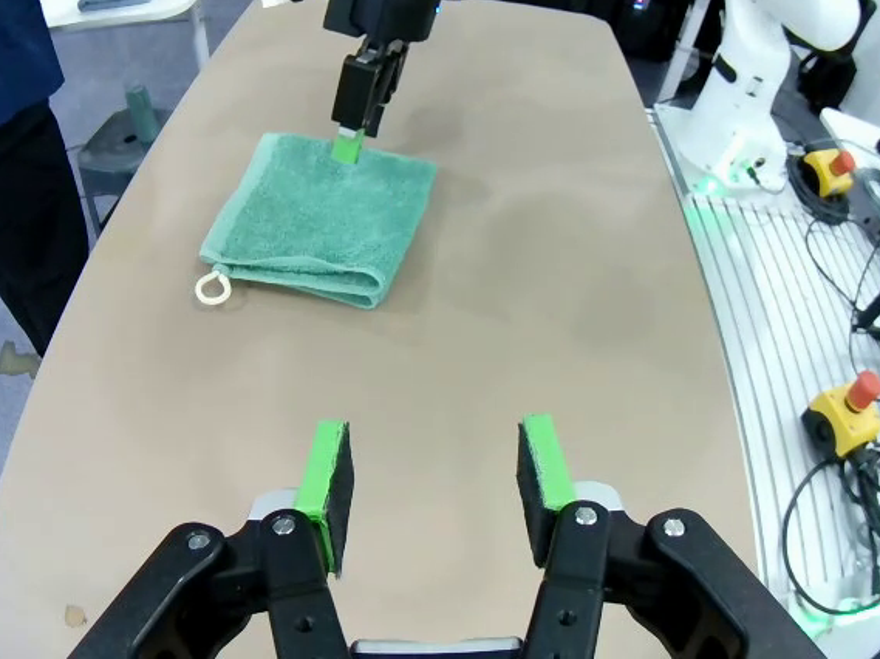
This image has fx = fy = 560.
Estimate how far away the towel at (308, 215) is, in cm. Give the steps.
Actual span ≈ 17.5 cm
Endpoints: (231, 198), (412, 238)
Apparent span = √((412 − 231)² + (238 − 198)²) = 185 px
Depth = focal length × actual span ÷ apparent span = 560 × 17.5 ÷ 185 = 53.0 cm
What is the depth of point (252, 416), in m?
0.397
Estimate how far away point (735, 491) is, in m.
0.386
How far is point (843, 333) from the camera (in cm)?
67.5
